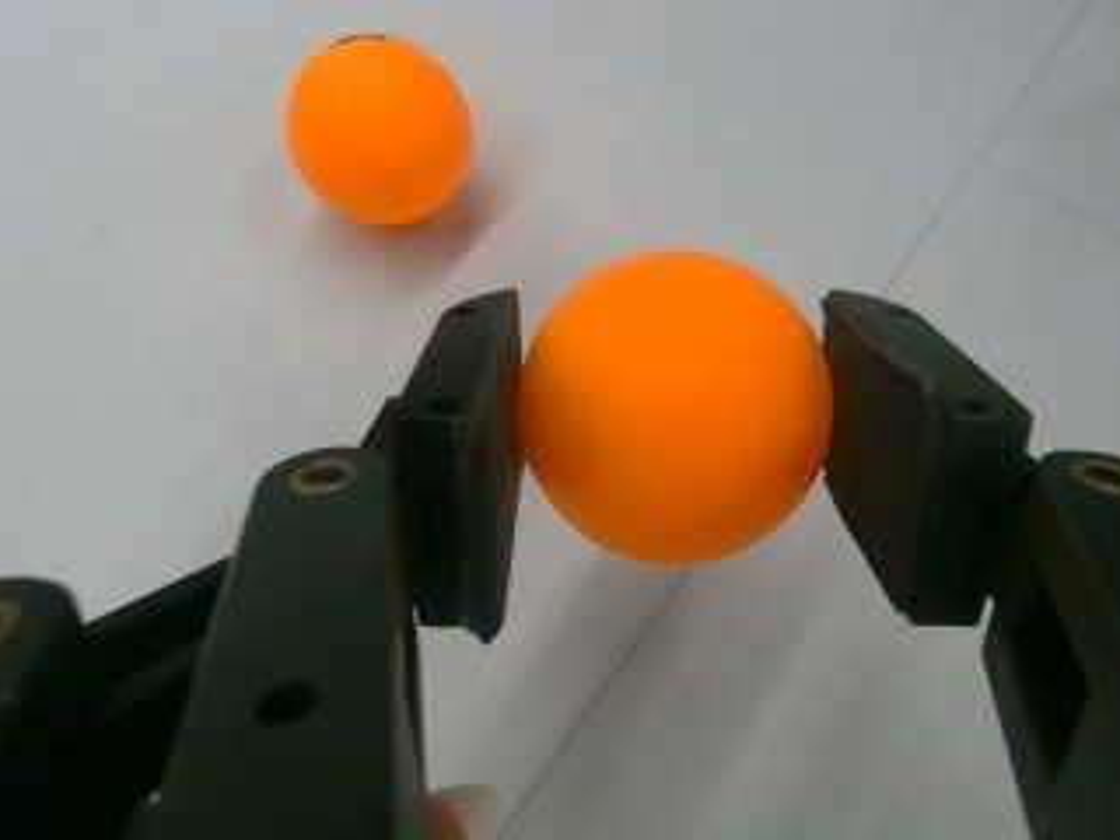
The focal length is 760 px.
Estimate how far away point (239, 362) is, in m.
0.169
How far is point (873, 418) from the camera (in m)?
0.095
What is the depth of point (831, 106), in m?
0.204
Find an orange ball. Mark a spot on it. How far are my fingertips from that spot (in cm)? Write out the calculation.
Where the fingertips would meet: at (656, 387), depth ≈ 10.8 cm
Orange ball: at (677, 397), depth ≈ 9.1 cm
Ahead = object depth - fingertip depth = 9.1 - 10.8 = -1.7 cm
Right of the fingertips ≈ 0.2 cm
Down from the fingertips ≈ 0.2 cm
Total distance = sqrt(ahead^2 + right^2 + down^2) = sqrt((-1.7)^2 + 0.2^2 + 0.2^2) = 1.7 cm
